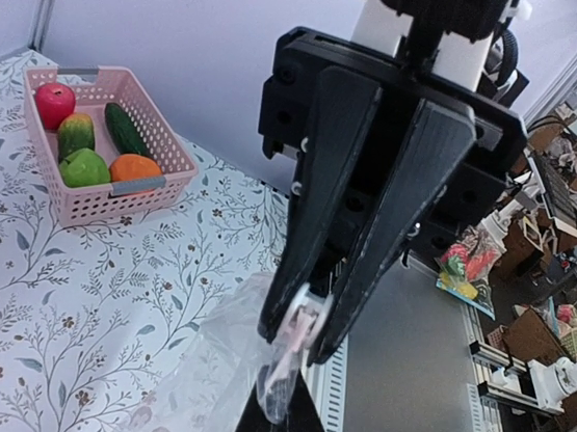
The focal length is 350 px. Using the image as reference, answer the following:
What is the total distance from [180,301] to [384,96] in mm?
404

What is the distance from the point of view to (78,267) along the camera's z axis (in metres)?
0.385

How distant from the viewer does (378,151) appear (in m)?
0.127

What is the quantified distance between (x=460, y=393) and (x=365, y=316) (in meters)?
0.275

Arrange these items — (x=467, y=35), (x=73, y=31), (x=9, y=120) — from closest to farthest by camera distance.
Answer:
(x=467, y=35) → (x=9, y=120) → (x=73, y=31)

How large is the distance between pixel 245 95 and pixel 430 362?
2.120 feet

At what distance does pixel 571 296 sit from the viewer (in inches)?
121.25

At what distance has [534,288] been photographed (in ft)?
12.204

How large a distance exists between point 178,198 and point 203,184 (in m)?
0.071

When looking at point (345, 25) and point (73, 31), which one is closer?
point (345, 25)

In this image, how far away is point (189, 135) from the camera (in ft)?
2.439

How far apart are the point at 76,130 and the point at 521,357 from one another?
1568mm

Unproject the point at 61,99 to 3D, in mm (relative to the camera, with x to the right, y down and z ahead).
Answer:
(-354, -179, 455)

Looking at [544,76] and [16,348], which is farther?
[544,76]

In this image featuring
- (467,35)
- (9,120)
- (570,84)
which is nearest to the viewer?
(467,35)

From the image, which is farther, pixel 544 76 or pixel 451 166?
pixel 544 76

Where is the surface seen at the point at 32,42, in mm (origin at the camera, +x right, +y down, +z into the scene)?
(-600, -402, 609)

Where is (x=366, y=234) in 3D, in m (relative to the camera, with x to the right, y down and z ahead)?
(0.020, 0.005, 0.088)

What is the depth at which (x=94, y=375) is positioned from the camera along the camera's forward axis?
1.032ft

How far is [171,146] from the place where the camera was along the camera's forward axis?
1.739 ft

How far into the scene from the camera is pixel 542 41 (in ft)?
1.665

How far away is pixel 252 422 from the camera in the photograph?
0.067 meters

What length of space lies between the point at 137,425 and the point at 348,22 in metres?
0.677
